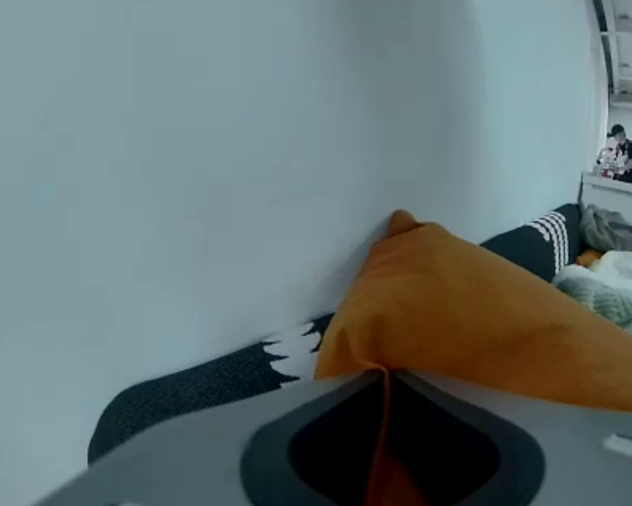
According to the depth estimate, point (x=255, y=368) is 17.7 cm from the camera.
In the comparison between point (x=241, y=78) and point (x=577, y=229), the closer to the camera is point (x=241, y=78).
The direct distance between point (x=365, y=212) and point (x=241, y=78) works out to 15.0 cm.
